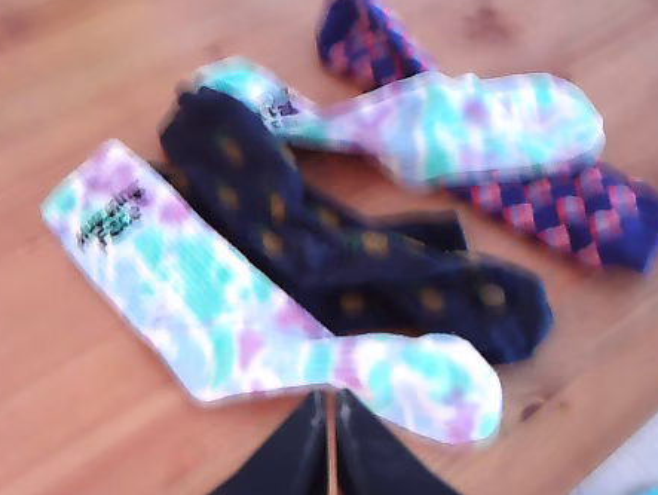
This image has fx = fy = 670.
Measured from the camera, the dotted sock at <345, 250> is 39.2 cm away.
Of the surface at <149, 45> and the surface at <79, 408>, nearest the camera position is the surface at <79, 408>.
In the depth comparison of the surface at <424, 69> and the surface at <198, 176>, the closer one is the surface at <198, 176>.
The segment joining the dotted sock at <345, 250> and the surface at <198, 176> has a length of 10.3 cm.
